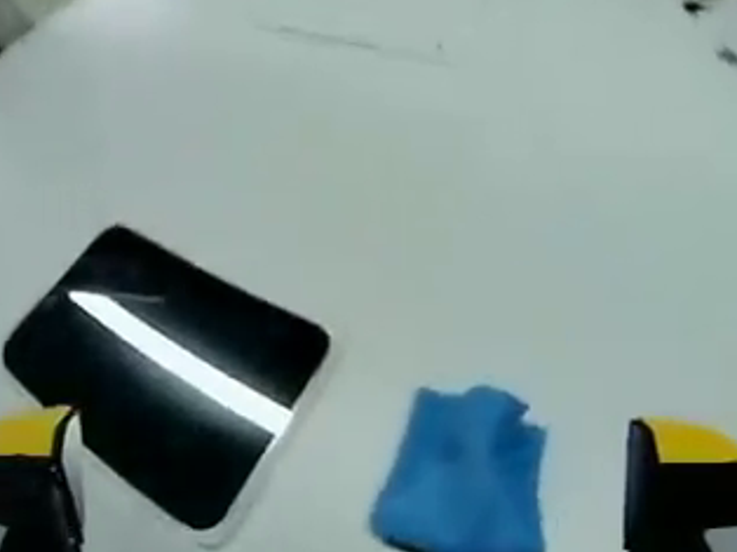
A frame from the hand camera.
> How far from the camera would you say pixel [292, 118] is? Tell me briefly.
About 46.2 centimetres from the camera.
> Pixel [681, 57] — depth? Tell me briefly.
Somewhere near 52.7 centimetres.
> How far back from the lens is pixel [573, 15]? Tell me briefly.
Around 58.6 centimetres.
> Is it pixel [717, 250] or pixel [29, 449] that's closer to the camera? Tell me briefly.
Pixel [29, 449] is the nearer one.
> what is distance of pixel [717, 120] to the camera
Tell me briefly.
Maybe 45.0 centimetres.
> Give me the range from the camera to pixel [66, 395]. Tell me briefly.
That's 29.6 centimetres.
> I'd like to know the distance between pixel [681, 57] and pixel [573, 15]. Tell me briefly.
approx 16.8 centimetres
